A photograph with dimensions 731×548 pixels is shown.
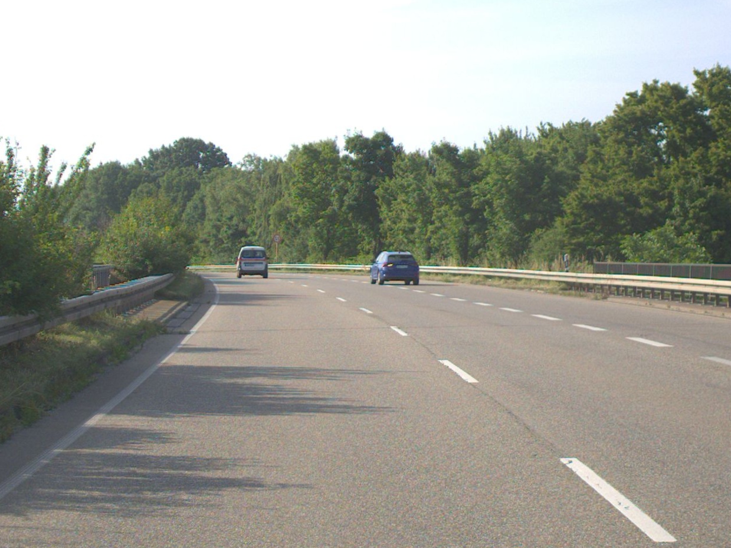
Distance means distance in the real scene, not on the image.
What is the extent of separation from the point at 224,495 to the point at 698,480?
10.5 feet

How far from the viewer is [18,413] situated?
1634cm

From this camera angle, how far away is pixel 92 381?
21217 millimetres

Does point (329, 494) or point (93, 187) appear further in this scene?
point (93, 187)

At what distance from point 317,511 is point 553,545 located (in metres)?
1.81

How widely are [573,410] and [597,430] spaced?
7.17 ft

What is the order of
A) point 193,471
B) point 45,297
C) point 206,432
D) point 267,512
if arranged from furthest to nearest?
point 45,297 → point 206,432 → point 193,471 → point 267,512

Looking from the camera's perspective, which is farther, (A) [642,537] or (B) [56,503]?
(B) [56,503]

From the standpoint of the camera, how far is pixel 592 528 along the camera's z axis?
11060 millimetres

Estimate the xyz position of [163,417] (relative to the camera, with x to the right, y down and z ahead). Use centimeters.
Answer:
(-179, 126, 1790)

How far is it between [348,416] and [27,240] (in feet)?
14.1

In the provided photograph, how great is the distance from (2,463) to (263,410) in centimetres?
494

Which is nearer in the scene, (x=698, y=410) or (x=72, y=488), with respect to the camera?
(x=72, y=488)

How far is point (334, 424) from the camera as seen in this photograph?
1730 cm

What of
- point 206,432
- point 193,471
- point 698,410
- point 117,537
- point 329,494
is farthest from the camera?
point 698,410

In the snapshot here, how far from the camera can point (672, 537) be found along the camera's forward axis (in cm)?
1069

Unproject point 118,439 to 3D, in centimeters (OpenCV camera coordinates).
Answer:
(-194, 129, 1582)

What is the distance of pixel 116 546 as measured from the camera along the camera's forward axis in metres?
10.3

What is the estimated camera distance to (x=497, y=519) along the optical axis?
11431 mm

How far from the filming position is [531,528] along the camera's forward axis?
36.2 ft

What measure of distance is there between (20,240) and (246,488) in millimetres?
8089

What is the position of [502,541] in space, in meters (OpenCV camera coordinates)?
(0.72, 1.38, 10.52)

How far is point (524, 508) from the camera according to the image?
11722mm
